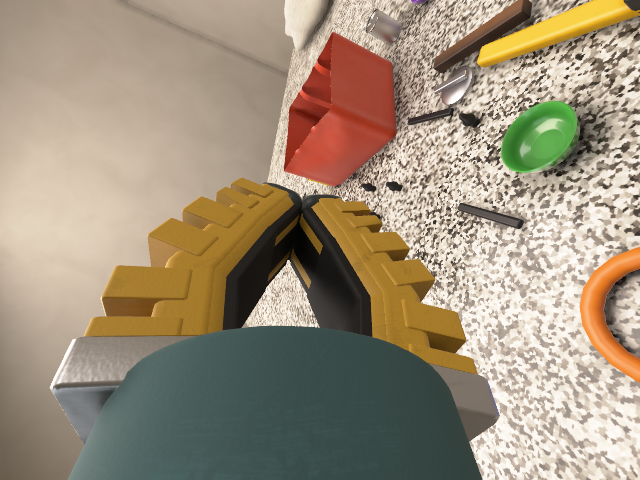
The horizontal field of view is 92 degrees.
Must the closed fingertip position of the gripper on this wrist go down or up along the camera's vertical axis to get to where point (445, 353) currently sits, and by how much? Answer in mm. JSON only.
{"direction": "down", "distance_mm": 27}

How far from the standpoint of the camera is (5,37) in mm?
1931

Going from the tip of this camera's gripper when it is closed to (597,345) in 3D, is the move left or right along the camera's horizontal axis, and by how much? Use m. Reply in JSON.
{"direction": "right", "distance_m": 0.231}

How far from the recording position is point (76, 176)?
2087 millimetres

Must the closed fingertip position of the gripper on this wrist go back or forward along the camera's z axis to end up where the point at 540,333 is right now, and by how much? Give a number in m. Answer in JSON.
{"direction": "forward", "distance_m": 0.182}

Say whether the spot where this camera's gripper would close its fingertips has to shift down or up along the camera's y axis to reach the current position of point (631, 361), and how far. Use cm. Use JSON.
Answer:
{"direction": "down", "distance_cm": 9.0}

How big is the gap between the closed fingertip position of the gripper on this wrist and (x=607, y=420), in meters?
0.305

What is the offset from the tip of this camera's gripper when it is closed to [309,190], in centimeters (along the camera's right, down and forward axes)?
(-2.2, -14.9, 82.0)

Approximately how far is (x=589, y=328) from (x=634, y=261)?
0.062m

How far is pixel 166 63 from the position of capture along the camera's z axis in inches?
90.81

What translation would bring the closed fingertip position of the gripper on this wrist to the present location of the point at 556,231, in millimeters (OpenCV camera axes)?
(241, -7, 186)

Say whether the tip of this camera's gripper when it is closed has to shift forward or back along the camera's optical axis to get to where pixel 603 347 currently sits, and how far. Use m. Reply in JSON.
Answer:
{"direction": "forward", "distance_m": 0.126}

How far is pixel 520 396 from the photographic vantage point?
0.305 meters

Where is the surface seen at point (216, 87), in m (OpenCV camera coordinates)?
(-0.819, -1.206, 2.456)

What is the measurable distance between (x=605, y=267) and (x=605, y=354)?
0.224 feet

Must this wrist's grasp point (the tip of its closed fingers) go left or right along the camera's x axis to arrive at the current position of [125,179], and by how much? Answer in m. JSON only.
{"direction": "left", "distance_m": 1.371}

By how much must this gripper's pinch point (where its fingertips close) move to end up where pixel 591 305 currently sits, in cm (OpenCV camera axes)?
(23.3, 5.5, 13.8)

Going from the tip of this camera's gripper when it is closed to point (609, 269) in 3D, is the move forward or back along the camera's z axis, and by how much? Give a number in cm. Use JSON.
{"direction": "forward", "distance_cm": 13.2}

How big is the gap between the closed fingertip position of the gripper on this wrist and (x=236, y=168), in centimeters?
256.7
